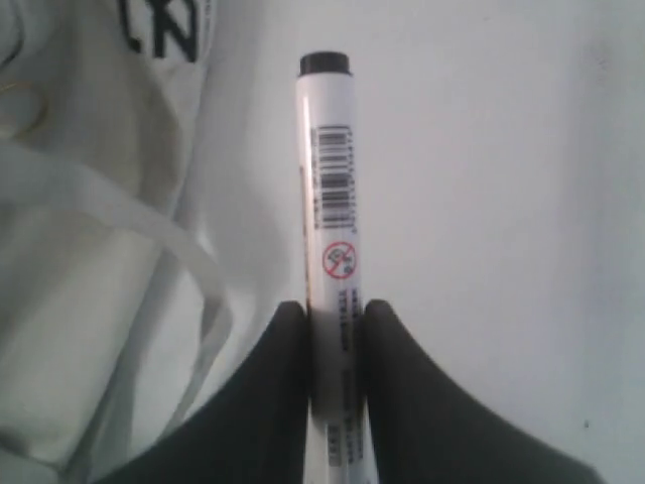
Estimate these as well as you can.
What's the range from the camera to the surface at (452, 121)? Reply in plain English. The surface at (452, 121) appears at a camera distance of 21.5 centimetres.
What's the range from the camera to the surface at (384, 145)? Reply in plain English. The surface at (384, 145) appears at a camera distance of 22.5 centimetres.
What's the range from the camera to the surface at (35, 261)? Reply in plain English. The surface at (35, 261) appears at a camera distance of 26.6 centimetres.
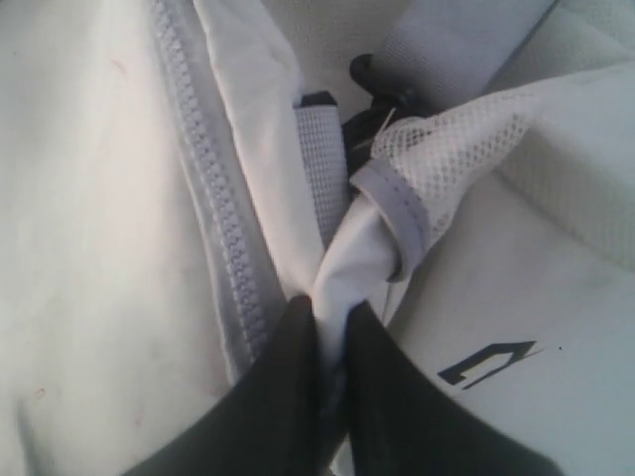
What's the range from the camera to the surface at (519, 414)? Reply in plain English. The surface at (519, 414) appears at a camera distance of 20.6 centimetres.
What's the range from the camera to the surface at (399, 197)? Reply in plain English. The surface at (399, 197) appears at a camera distance of 10.8 centimetres.
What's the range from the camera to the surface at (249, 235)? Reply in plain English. The surface at (249, 235) appears at a camera distance of 11.5 centimetres.
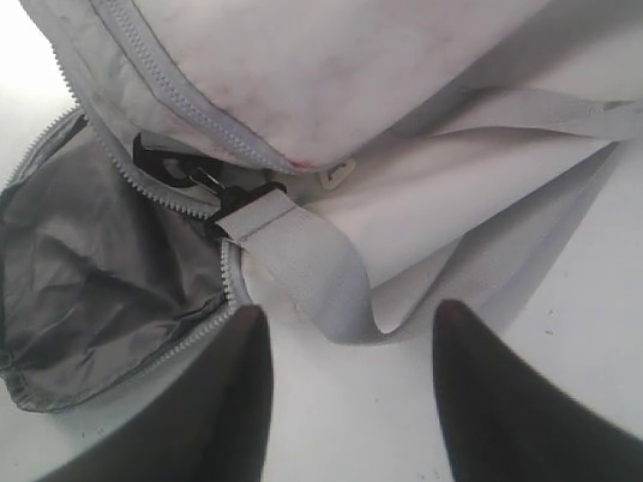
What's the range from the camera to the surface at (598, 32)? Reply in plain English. The surface at (598, 32) appears at a camera distance of 29.9 centimetres.
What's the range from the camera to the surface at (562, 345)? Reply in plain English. The surface at (562, 345) appears at a camera distance of 27.6 centimetres.
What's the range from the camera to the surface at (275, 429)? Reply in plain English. The surface at (275, 429) appears at a camera distance of 31.8 centimetres.
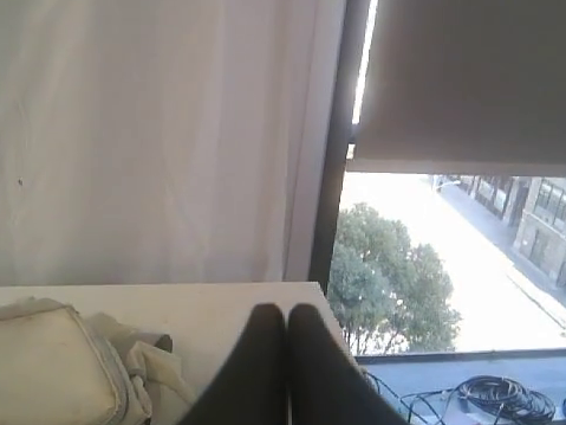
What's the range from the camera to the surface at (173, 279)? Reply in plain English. The surface at (173, 279) appears at a camera distance of 108.3 centimetres.
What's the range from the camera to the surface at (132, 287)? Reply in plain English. The surface at (132, 287) appears at a camera distance of 101.6 centimetres.
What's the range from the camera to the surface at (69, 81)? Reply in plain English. The surface at (69, 81) appears at a camera distance of 87.0 centimetres.
